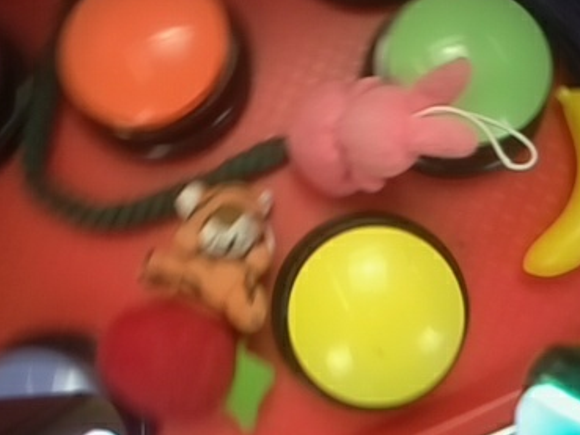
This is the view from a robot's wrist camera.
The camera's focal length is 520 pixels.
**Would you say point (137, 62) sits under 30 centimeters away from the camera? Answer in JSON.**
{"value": true}

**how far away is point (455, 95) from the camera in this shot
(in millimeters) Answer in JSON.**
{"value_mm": 181}

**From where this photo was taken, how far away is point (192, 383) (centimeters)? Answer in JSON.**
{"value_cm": 20.2}

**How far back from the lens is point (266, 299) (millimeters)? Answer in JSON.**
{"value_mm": 231}

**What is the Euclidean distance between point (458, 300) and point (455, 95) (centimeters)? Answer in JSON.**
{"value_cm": 8.2}

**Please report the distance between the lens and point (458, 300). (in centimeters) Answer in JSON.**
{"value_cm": 20.5}

